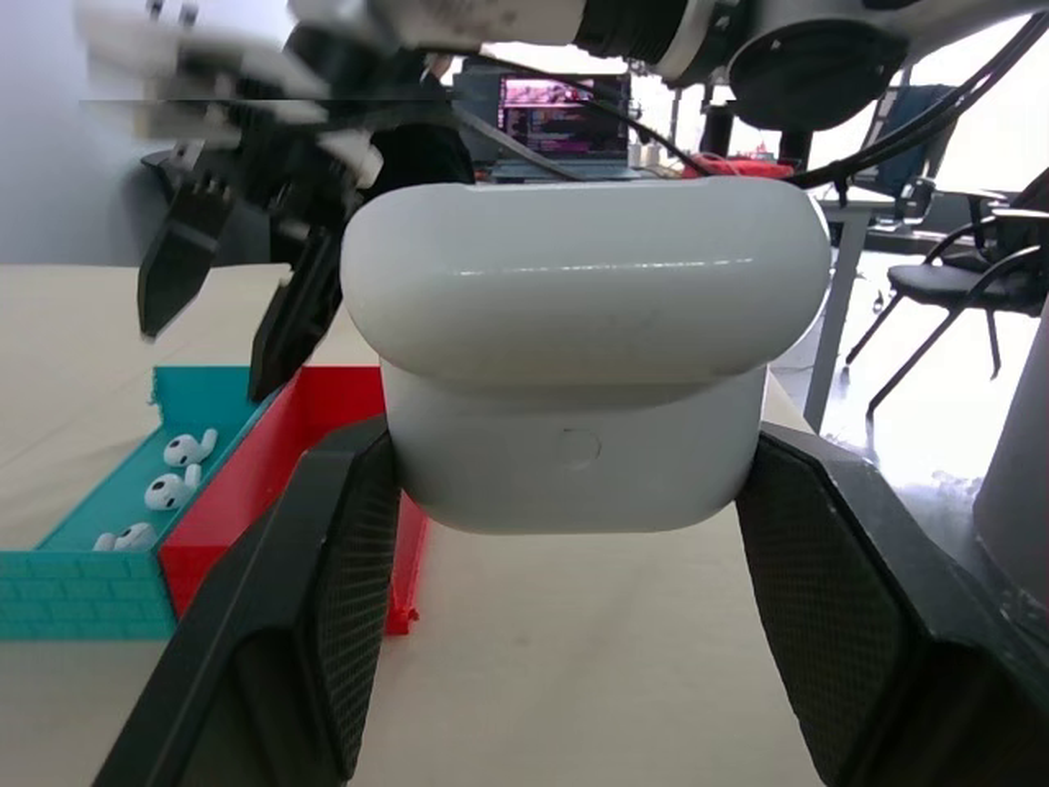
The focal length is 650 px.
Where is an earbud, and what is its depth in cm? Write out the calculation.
Position in the image: (184, 451)
Edges: (165, 455), (215, 443)
Span in pixels = sqrt((215 - 165)^2 + (455 - 443)^2) = 51 px
Physical span ≈ 2.5 cm
Distance from the camera = focal length * physical span / span in pixels = 650 * 2.5 / 51 = 31.9 cm
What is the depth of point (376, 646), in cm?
7.9
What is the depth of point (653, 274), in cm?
6.9
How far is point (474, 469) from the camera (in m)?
0.09
